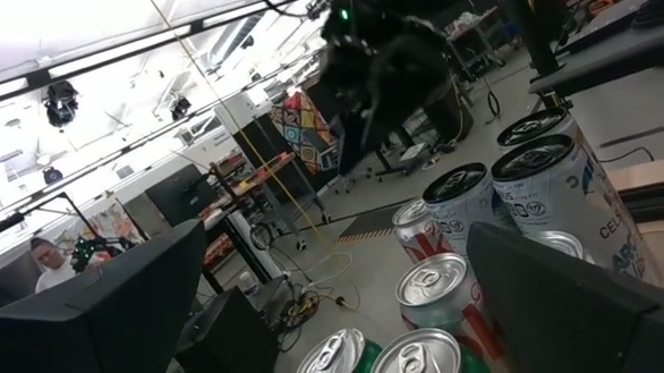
Q: Along the approach direction, how far is the silver can located at column 556, row 193 past the fingertips? Round it.
A: Around 4 inches to go.
Q: distance camera the silver-topped can located at column 418, row 231
Round it.
A: About 12 inches from the camera.
Q: Is the silver-topped can located at column 418, row 231 on the gripper's right or left side?
A: The answer is right.
Q: The silver can located at column 556, row 193 sideways from the fingers: how far? Round it.
A: Close to 6 inches to the right.
